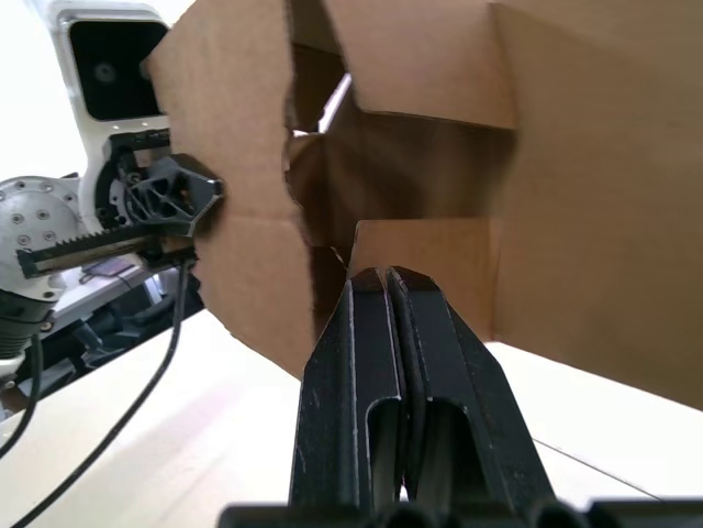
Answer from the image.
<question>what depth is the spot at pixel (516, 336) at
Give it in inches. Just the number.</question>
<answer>5</answer>
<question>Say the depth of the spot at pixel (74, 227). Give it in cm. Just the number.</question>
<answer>23</answer>
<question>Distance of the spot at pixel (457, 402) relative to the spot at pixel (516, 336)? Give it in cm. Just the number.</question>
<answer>6</answer>
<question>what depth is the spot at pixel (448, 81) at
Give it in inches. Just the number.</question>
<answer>4</answer>
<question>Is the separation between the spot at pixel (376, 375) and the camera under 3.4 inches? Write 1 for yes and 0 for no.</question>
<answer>1</answer>
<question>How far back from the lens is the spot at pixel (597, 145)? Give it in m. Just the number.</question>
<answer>0.09</answer>
